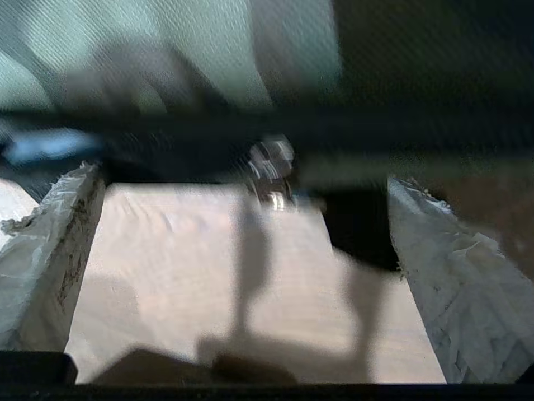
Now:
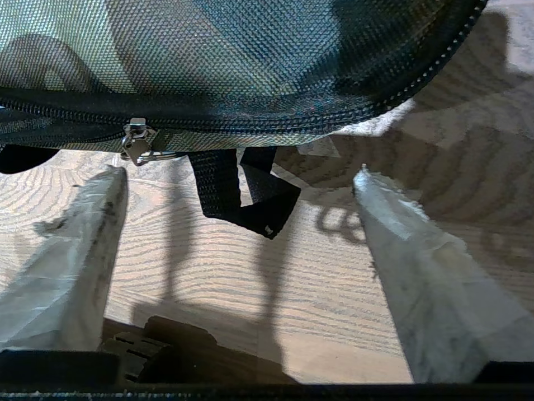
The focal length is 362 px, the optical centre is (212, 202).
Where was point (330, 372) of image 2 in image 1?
out of view
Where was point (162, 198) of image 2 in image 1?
[233, 225]
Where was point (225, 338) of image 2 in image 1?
[307, 377]
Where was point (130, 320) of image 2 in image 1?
[195, 357]
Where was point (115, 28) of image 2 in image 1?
[256, 16]
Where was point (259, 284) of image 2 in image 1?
[350, 317]
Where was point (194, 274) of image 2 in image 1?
[270, 307]
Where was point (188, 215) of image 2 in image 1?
[262, 241]
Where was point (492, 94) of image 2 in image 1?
out of view
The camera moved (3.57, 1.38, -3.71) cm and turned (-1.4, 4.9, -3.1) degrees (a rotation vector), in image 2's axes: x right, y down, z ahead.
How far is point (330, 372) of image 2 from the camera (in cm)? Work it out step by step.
Match in image 1: out of view, so can't triangulate
Estimated depth ≈ 33.2 cm
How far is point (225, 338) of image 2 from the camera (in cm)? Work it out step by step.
Match in image 1: (307, 377)
Lens distortion: small
Without the rotation = (307, 377) rotated by (1.4, -4.9, 3.1) degrees = (265, 367)
Disparity in x = 265 − 225 = 40 px
Pixels from centre = 265 − 212 = 53 px
Depth = (focal length × move right − pixels from centre × move ahead) / disparity = (362 × 3.57 − 53 × (-3.71)) / 40 = (1292.34 − (-196.63)) / 40 = 1488.97 / 40 = 37.2 cm
